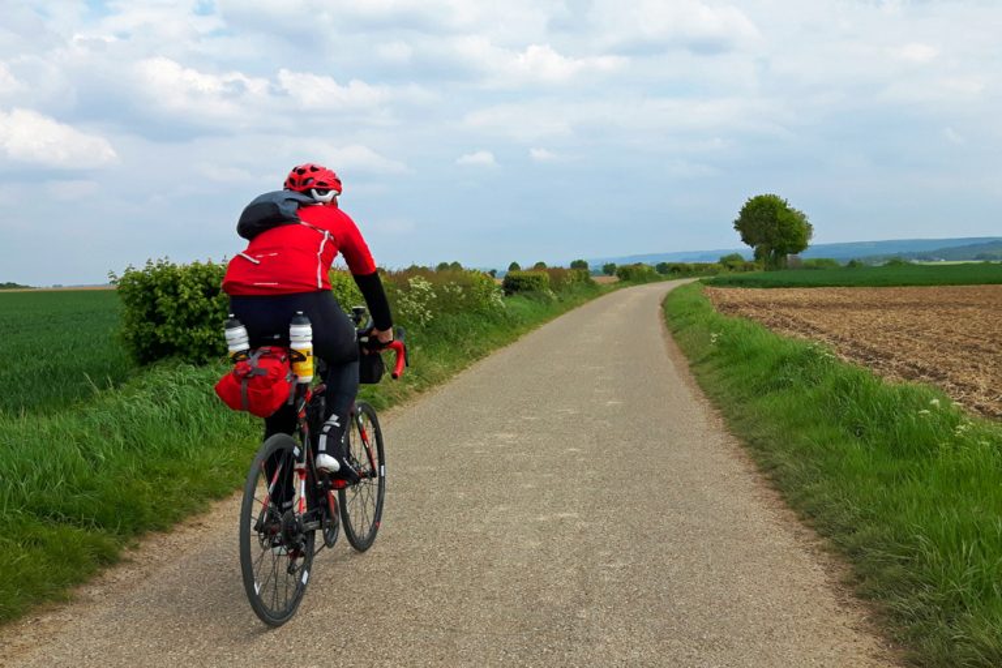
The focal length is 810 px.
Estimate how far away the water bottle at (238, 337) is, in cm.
361.5
